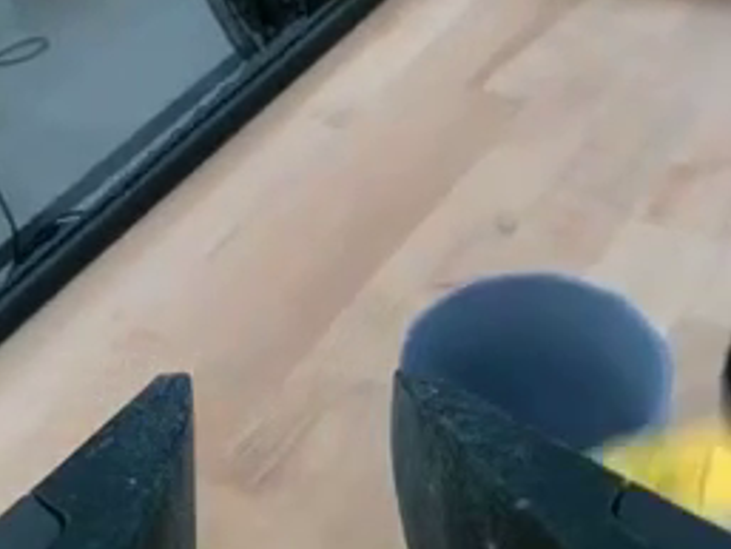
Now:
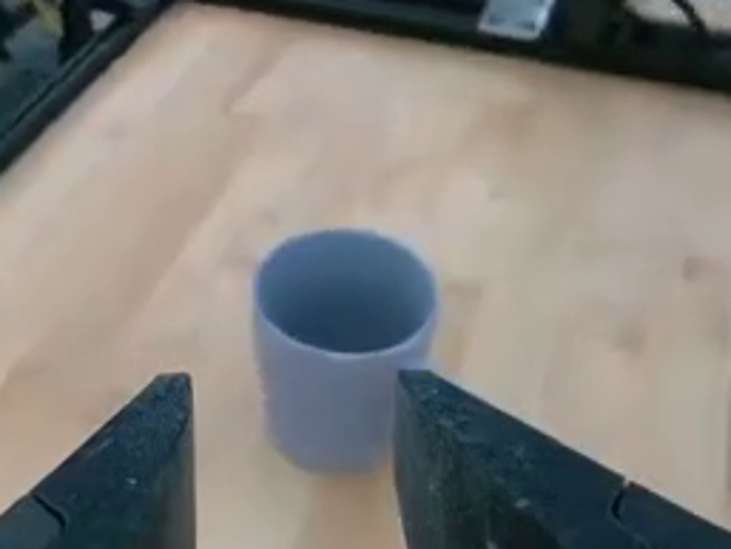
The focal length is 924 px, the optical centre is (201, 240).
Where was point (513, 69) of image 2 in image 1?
out of view
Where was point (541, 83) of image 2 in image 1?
out of view
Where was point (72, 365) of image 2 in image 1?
[228, 403]
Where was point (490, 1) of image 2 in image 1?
out of view
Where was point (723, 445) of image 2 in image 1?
out of view
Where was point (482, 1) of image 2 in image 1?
out of view
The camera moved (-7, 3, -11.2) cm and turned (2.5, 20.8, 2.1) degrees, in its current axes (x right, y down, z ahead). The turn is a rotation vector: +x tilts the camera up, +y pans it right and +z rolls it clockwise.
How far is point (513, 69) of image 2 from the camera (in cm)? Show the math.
Same point in image 1: out of view, so can't triangulate
Estimated depth ~ 76.1 cm
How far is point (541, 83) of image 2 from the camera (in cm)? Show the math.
Same point in image 1: out of view, so can't triangulate
Estimated depth ~ 74.4 cm
